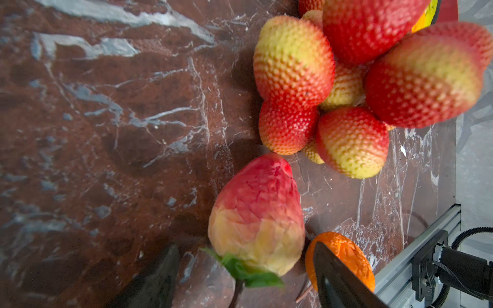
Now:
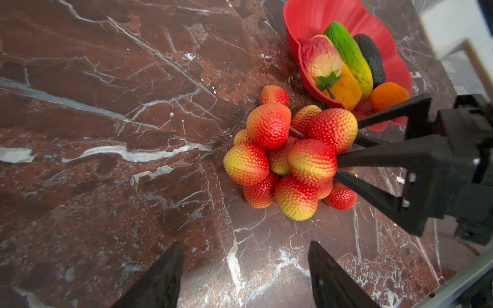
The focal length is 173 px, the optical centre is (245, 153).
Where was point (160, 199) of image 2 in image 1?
[110, 103]
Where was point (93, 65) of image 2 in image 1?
out of view
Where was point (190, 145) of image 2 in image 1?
[175, 16]
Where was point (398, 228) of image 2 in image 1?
[391, 197]
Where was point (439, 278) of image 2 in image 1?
[405, 243]
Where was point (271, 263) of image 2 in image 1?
hidden
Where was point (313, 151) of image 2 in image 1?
[459, 50]
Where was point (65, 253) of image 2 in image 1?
out of view
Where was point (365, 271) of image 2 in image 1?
[359, 236]
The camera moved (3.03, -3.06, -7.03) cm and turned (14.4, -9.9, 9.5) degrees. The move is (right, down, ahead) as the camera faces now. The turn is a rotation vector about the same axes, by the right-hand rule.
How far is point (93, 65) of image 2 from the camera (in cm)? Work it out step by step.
Same point in image 1: out of view, so can't triangulate
Estimated depth ≈ 17.6 cm
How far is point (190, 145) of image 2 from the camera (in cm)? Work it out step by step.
Same point in image 1: (175, 16)
Lens distortion: small, but non-square pixels can throw off triangulation
Estimated depth ≈ 18.8 cm
